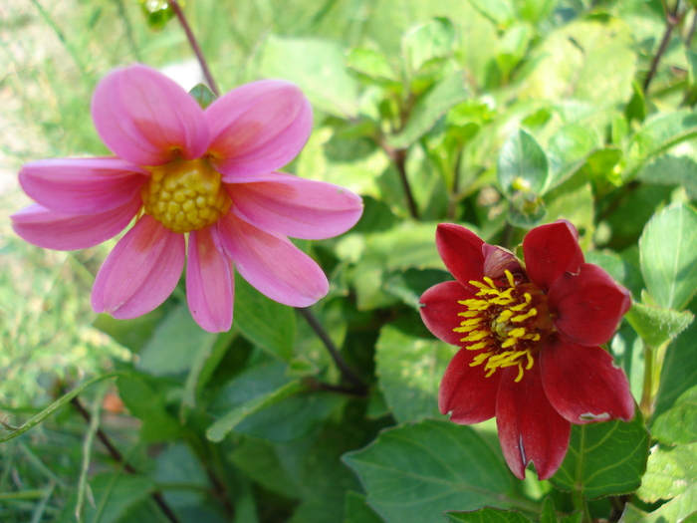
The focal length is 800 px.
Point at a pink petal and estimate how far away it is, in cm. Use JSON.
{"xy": [296, 206], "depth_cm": 17.3}
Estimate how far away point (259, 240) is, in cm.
18.1
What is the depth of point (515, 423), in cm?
16.5
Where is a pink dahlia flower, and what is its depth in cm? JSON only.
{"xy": [188, 196], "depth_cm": 17.3}
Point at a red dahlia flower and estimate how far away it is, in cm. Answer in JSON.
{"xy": [527, 340], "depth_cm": 17.2}
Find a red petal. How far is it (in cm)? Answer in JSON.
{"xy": [530, 424], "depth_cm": 16.4}
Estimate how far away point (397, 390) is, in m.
0.216
